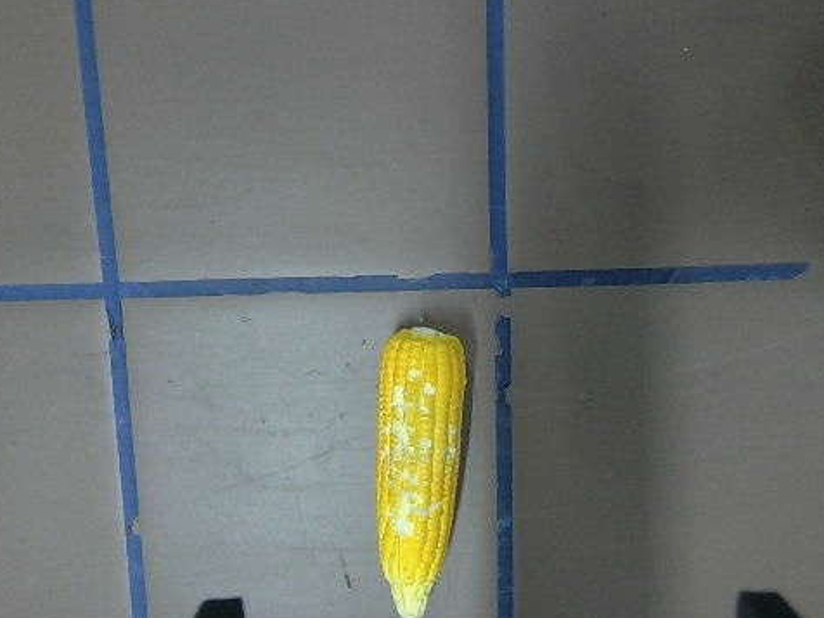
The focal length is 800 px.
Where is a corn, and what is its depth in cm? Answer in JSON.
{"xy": [423, 379], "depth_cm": 44.6}
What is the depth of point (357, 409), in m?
0.494
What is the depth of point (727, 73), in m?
0.458
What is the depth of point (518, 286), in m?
0.480
